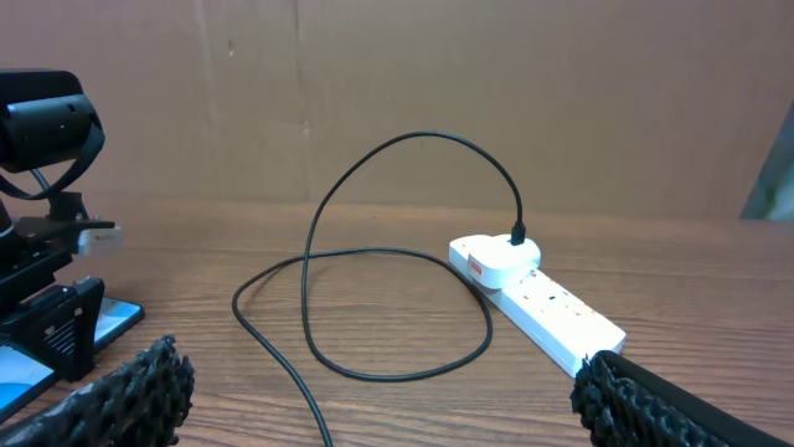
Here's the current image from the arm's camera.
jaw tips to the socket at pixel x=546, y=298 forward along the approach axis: 24.5 centimetres
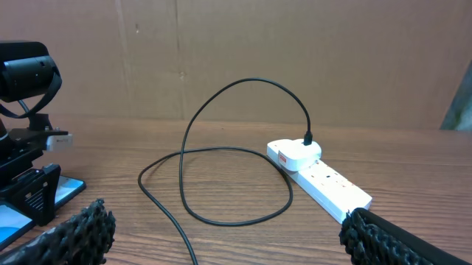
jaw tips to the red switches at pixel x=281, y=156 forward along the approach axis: 27.9 centimetres
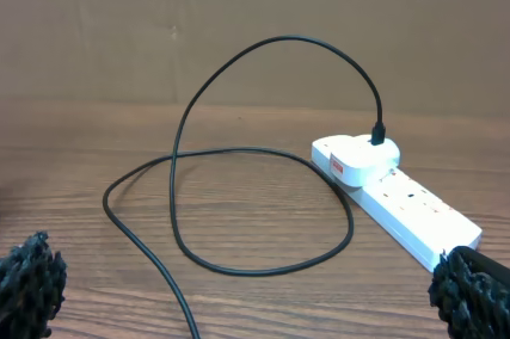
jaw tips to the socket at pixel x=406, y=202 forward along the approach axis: 23.6 centimetres
